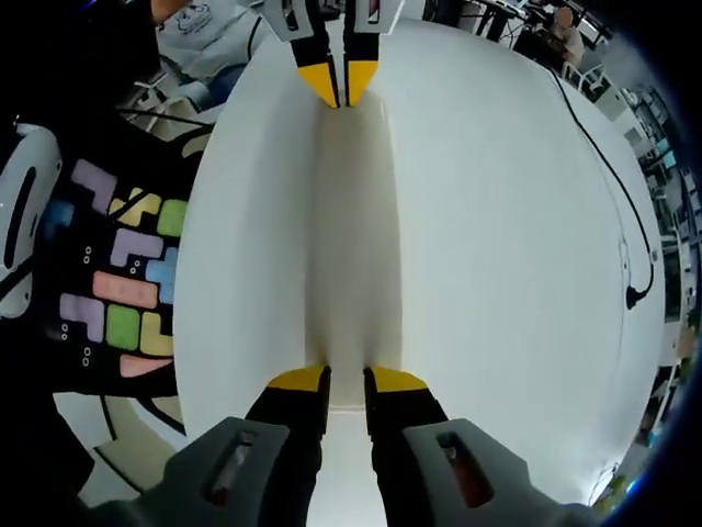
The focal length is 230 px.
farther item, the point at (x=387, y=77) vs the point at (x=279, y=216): The point at (x=387, y=77).
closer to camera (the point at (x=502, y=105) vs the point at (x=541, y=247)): The point at (x=541, y=247).
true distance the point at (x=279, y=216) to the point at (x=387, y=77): 200mm.
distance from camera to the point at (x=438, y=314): 152mm.
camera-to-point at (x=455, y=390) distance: 142mm.
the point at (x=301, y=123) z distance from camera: 182mm.
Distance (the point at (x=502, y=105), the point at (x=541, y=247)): 187mm.
